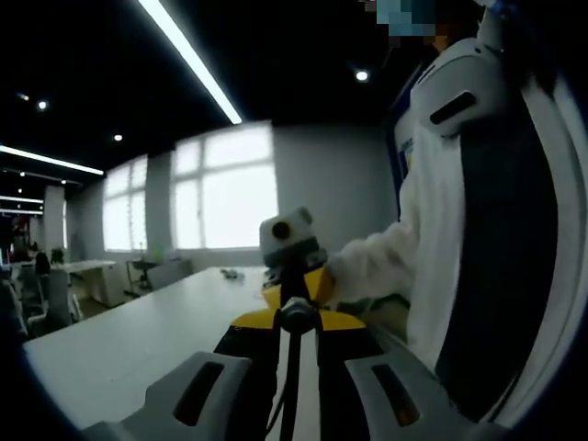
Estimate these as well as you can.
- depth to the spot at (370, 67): 1.6 meters.
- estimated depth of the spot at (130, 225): 2.6 meters.
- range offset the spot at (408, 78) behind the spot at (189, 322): 0.6 meters.
